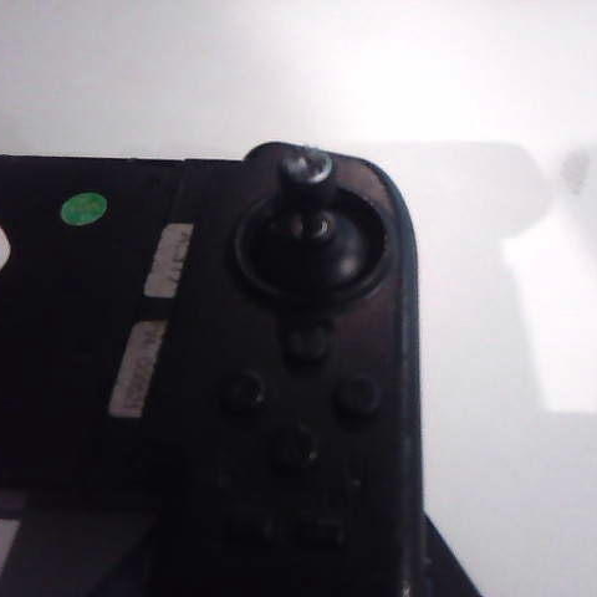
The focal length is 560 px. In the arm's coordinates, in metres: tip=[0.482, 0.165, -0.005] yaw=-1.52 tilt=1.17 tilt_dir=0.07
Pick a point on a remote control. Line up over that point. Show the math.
Remote control: pixel (184, 336)
Spot straight below the gripper: (295, 517)
Offset right in the image ~ -0.019 m
Offset up in the image ~ 0.025 m
Image right, in the arm's axes = (cos(yaw), sin(yaw)) = (cos(-1.52), sin(-1.52)) = (0.051, -0.999)
Image up, in the arm's axes = (-sin(yaw), cos(yaw)) = (0.999, 0.051)
Move = offset right * image right + offset up * image up = -0.019 * (0.051, -0.999) + 0.025 * (0.999, 0.051) = (0.024, 0.020) m
Goal = tip + move = (0.482, 0.165) + (0.024, 0.020) = (0.506, 0.185) m
Length of the move = sqrt(0.024**2 + 0.020**2) = 0.031 m
Lined up before moving (within 0.02 m)? 0.031 >= 0.02, so no
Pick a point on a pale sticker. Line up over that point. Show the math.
Pale sticker: pixel (139, 357)
Spot straight below the gripper: (295, 517)
Offset right in the image ~ -0.030 m
Offset up in the image ~ 0.026 m
Image right, in the arm's axes = (cos(yaw), sin(yaw)) = (cos(-1.52), sin(-1.52)) = (0.051, -0.999)
Image up, in the arm's axes = (-sin(yaw), cos(yaw)) = (0.999, 0.051)
Move = offset right * image right + offset up * image up = -0.030 * (0.051, -0.999) + 0.026 * (0.999, 0.051) = (0.024, 0.031) m
Goal = tip + move = (0.482, 0.165) + (0.024, 0.031) = (0.506, 0.196) m
Length of the move = sqrt(0.024**2 + 0.031**2) = 0.039 m
Lined up before moving (within 0.02 m)? 0.039 >= 0.02, so no
